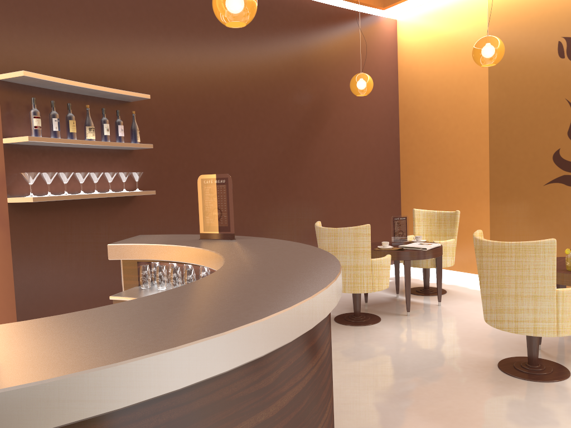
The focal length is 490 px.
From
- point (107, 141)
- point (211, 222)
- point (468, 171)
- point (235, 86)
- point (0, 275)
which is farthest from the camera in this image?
point (468, 171)

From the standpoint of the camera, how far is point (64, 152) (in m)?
3.99

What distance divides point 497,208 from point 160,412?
5986 millimetres

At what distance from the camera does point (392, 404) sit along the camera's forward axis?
10.4 feet

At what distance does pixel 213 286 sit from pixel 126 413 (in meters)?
0.68

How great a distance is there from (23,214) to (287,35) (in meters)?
3.95

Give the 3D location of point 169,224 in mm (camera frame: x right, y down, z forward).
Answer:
(-1178, 110, 5010)

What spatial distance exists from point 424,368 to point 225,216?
1.93 meters

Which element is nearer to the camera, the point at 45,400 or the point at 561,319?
the point at 45,400

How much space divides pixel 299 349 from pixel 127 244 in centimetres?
187

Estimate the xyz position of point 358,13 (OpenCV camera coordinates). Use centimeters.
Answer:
(103, -284, 700)

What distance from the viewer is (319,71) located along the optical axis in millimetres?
6604

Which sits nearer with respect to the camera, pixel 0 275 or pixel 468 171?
pixel 0 275

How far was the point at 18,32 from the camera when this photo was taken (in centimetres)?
363

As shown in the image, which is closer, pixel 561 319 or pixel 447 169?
pixel 561 319

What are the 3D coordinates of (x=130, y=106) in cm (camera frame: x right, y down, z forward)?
(-144, -101, 461)

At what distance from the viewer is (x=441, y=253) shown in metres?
5.31

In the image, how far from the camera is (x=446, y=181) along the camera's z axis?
691 cm

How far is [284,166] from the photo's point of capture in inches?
247

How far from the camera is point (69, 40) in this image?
4.04 metres

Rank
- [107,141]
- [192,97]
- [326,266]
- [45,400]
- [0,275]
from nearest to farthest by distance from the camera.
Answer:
1. [45,400]
2. [326,266]
3. [0,275]
4. [107,141]
5. [192,97]

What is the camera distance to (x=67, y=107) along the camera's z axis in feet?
12.7

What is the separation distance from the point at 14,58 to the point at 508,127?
5339mm
